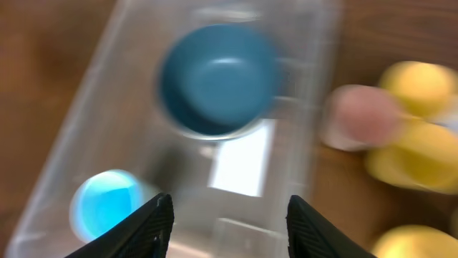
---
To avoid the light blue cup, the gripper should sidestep right.
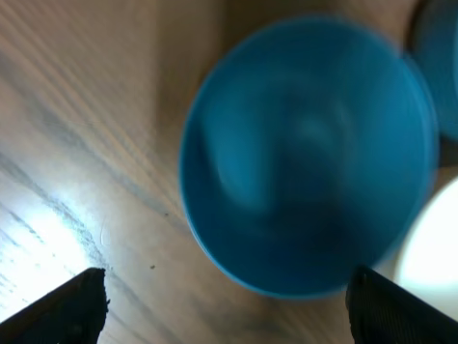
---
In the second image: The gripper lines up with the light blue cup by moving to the right.
